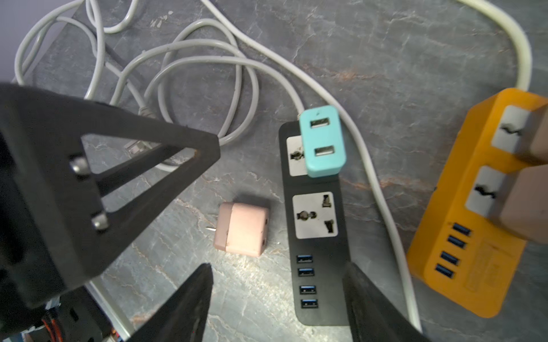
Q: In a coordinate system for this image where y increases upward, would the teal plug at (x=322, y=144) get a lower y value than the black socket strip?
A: no
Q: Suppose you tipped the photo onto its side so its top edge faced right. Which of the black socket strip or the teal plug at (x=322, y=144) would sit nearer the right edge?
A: the teal plug
